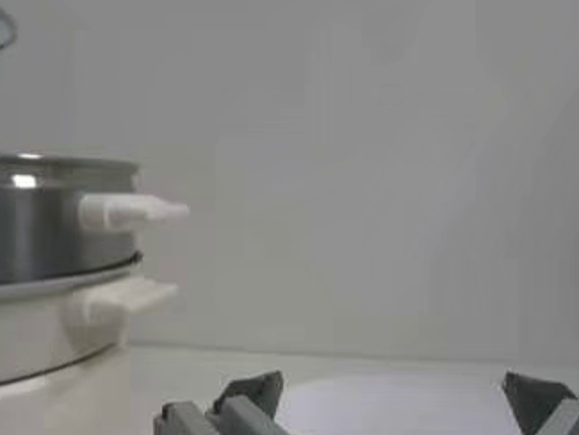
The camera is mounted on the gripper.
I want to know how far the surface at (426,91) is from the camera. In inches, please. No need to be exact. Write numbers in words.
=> twenty-seven inches
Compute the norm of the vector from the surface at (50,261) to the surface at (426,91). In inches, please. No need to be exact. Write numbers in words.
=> nineteen inches
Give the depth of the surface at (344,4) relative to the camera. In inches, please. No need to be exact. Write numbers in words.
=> twenty-seven inches
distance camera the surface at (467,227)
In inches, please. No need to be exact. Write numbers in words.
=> twenty-eight inches
